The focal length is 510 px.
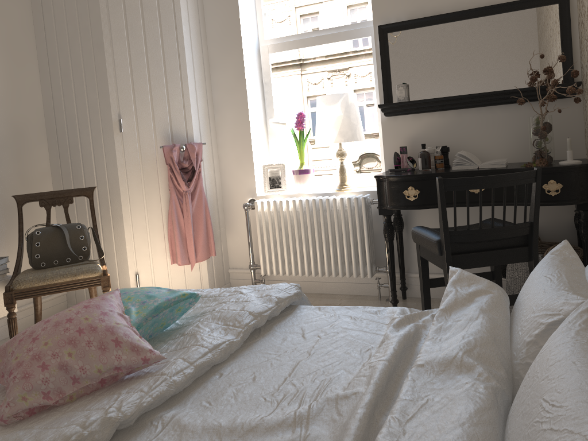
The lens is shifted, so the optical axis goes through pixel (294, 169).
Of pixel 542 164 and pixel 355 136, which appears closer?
pixel 542 164

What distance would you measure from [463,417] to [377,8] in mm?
2734

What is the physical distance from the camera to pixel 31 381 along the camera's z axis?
3.70ft

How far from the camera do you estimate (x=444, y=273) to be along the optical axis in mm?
2174

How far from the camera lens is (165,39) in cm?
340

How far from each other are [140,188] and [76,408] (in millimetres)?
2340

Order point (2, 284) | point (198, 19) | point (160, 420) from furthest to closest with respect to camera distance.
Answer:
point (198, 19)
point (2, 284)
point (160, 420)

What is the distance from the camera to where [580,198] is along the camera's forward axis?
2.49 metres

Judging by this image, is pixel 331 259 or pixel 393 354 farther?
pixel 331 259

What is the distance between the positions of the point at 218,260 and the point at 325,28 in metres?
1.83

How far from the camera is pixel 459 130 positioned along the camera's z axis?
3049mm

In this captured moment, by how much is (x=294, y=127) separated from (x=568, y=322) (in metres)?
2.97

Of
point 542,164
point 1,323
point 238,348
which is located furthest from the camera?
point 1,323

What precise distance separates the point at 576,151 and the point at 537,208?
88cm

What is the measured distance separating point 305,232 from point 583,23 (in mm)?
1978

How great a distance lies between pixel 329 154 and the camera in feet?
12.0

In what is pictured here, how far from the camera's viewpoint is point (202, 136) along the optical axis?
11.8ft

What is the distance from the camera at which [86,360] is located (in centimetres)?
120

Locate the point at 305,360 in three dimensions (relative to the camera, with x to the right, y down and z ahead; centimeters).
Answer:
(3, 51, 134)

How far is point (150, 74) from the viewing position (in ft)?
11.1

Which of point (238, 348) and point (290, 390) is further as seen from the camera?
point (238, 348)

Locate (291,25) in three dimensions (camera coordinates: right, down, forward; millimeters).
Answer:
(-15, -1060, 3731)

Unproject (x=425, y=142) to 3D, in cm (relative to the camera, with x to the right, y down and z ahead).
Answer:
(81, -17, 313)
